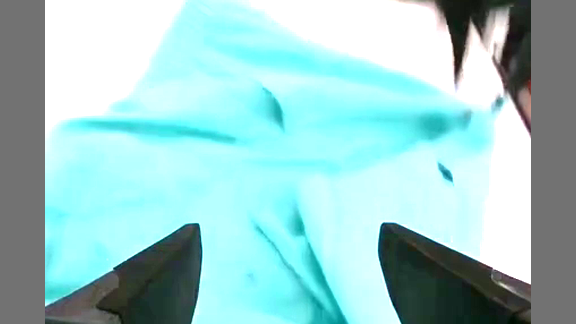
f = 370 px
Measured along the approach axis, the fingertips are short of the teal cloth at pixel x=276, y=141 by 10.4 inches.
